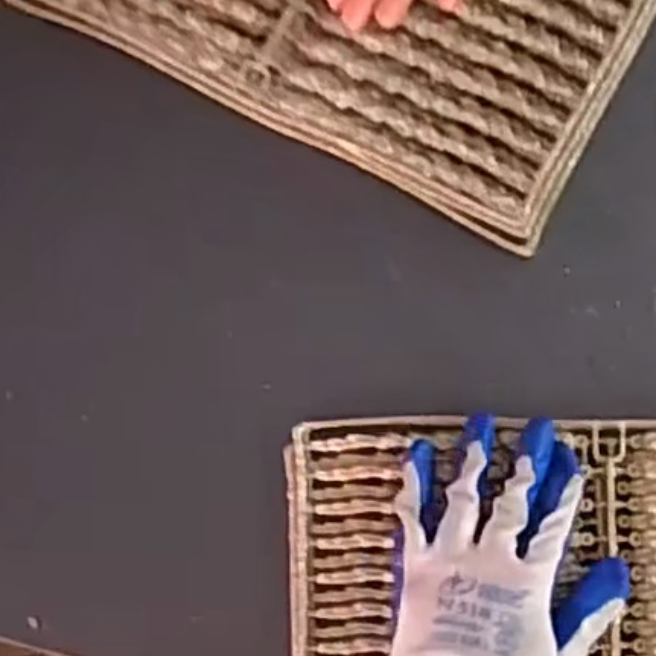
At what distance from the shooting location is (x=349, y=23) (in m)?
0.59

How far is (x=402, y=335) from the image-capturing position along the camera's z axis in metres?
0.58

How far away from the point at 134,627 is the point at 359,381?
19.4cm

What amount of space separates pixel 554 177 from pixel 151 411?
0.27 m

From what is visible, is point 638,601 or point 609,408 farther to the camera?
point 609,408

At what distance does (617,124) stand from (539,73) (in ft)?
0.18

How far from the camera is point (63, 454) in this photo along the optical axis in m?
0.58

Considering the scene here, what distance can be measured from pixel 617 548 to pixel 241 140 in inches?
12.57

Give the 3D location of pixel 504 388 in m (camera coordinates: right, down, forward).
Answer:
(0.106, 0.037, 0.571)

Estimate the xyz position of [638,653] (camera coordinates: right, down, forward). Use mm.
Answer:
(171, 180, 501)

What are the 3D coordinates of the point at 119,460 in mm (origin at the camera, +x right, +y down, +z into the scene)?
(-120, 79, 584)

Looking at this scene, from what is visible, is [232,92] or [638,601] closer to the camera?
[638,601]

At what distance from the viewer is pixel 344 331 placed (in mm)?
585

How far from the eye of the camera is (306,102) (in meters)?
0.59

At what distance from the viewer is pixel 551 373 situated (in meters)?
0.57

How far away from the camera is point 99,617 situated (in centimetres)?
56.8

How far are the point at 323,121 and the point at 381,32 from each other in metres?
0.06

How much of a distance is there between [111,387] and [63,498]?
0.07 metres

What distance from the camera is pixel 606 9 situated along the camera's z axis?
58.7 centimetres

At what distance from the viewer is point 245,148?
590 millimetres

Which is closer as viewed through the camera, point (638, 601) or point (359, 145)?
point (638, 601)
